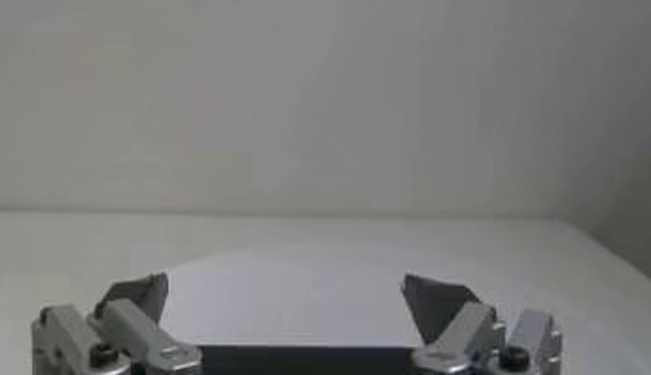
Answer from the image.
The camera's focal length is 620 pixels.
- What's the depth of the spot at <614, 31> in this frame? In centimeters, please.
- 64.7 centimeters
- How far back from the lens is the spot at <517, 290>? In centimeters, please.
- 47.6 centimeters
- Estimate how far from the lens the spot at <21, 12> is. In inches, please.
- 23.2 inches
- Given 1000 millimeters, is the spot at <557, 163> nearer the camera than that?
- Yes
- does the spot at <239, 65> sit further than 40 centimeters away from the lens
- Yes
